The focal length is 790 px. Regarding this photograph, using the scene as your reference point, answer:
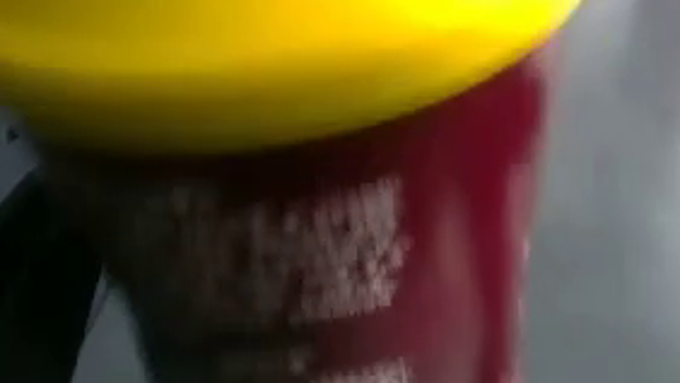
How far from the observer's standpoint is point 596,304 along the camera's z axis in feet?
0.933

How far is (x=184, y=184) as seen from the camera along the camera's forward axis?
7.2 cm

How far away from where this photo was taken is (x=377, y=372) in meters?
0.089

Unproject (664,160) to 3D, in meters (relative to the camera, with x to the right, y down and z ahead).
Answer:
(0.140, -0.013, 0.331)

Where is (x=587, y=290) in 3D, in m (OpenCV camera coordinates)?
(0.093, 0.037, 0.290)

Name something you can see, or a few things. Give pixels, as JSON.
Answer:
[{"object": "maroon chips can", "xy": [268, 8]}]

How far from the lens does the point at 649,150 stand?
1.107 feet

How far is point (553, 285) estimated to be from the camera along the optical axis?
0.294 m

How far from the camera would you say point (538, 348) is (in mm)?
276

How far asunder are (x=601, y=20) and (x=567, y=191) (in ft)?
0.436

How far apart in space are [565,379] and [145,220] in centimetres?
22.0

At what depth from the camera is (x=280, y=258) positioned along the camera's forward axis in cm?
7.6

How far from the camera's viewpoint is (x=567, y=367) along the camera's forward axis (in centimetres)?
26.8

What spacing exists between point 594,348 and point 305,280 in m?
0.220
